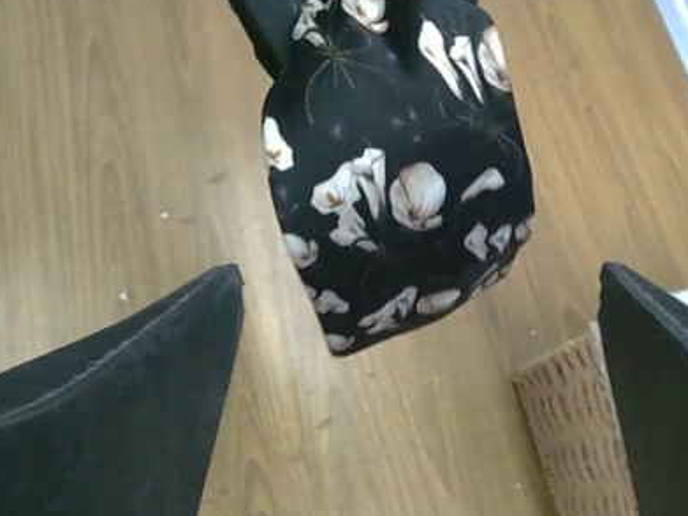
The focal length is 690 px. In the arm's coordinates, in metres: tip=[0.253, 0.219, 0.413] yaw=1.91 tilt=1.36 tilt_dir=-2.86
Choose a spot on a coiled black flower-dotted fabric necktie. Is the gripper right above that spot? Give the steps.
Coiled black flower-dotted fabric necktie: pixel (400, 173)
Where the gripper would land: (282, 471)
Offset right in the picture ≈ -0.002 m
Offset up in the picture ≈ 0.030 m
Picture right, in the arm's axes = (cos(yaw), sin(yaw)) = (cos(1.91), sin(1.91)) = (-0.333, 0.943)
Picture up, in the arm's axes = (-sin(yaw), cos(yaw)) = (-0.943, -0.333)
Move = offset right × picture right + offset up × picture up = -0.002 × (-0.333, 0.943) + 0.030 × (-0.943, -0.333) = (-0.028, -0.012) m
Target = tip + move = (0.253, 0.219) + (-0.028, -0.012) = (0.225, 0.207) m
Length of the move = √((-0.028)² + (-0.012)²) = 0.030 m
Lined up (within 0.02 m)? 0.030 ≥ 0.02, so no
